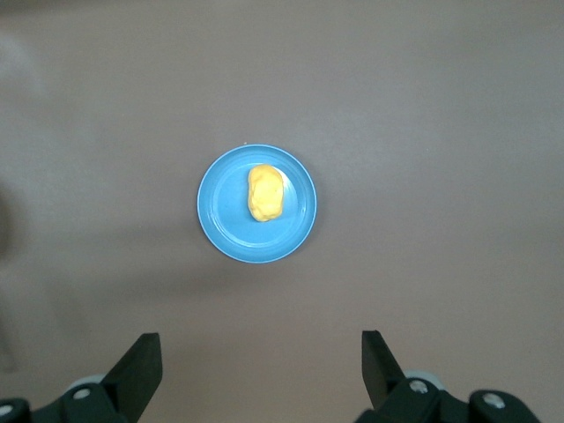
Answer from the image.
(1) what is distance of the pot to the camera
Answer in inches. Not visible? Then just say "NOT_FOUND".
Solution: NOT_FOUND
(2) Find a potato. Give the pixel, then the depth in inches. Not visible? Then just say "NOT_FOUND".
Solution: [264, 192], 21.4 inches
